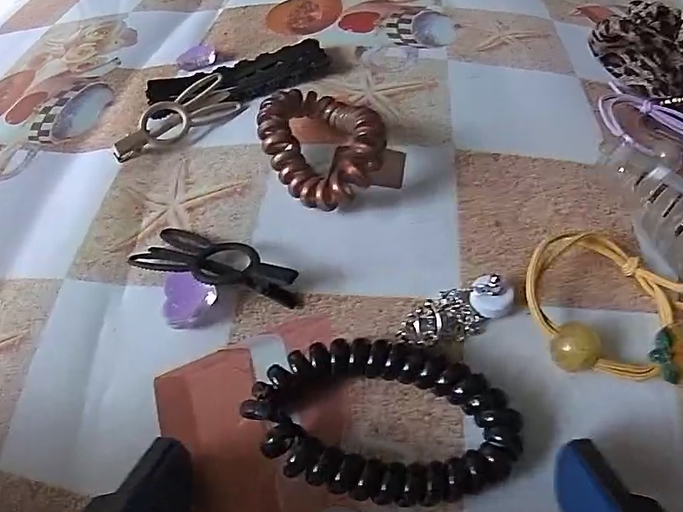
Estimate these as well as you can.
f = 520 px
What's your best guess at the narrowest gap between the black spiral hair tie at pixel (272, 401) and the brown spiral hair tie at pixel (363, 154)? About 0.048 m.
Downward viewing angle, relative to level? About 52°.
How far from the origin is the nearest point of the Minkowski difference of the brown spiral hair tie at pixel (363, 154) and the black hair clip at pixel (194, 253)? About 0.023 m.
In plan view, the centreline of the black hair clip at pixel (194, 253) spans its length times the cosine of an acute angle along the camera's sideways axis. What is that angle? About 21°.
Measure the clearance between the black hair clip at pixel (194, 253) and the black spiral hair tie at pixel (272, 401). About 0.019 m.
